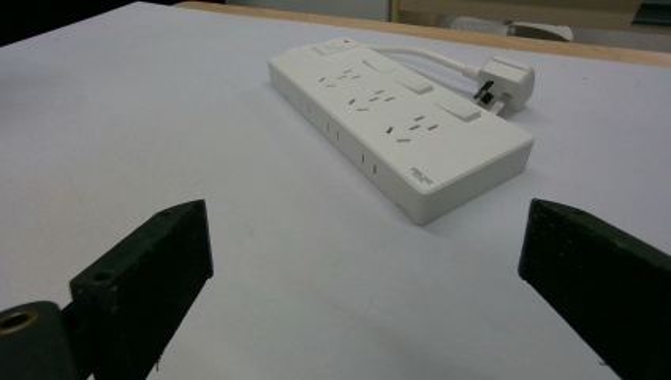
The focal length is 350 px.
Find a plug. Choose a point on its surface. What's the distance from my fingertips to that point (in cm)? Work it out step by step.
Where the fingertips would meet: pixel (362, 209), depth ≈ 11.2 cm
Plug: pixel (507, 76), depth ≈ 24.3 cm
Forward = object depth − fingertip depth = 24.3 − 11.2 = 13.1 cm
Right of the fingertips ≈ 11.3 cm
Down from the fingertips ≈ -8.7 cm
Distance = √(forward² + right² + down²) = √(13.1² + 11.3² + (-8.7)²) = 19.4 cm
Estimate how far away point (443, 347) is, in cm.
14.0
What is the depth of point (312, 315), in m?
0.15
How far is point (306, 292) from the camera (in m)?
0.16
